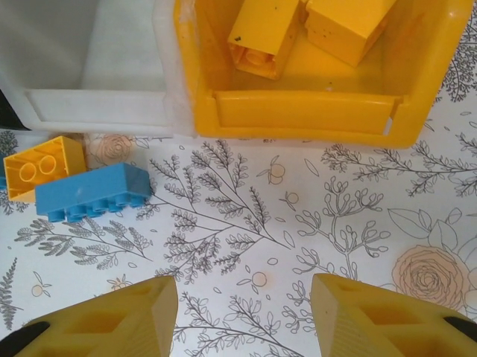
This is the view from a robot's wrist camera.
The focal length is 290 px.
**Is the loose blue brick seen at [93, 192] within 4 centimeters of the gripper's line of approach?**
no

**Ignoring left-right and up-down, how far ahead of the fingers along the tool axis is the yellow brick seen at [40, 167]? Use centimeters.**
11.3 centimeters

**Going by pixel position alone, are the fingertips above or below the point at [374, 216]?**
below

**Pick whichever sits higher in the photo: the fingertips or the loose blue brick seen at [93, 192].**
the loose blue brick seen at [93, 192]

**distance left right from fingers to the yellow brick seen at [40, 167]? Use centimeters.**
left: 13.7 centimeters

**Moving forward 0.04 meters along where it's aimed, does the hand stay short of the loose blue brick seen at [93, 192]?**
yes

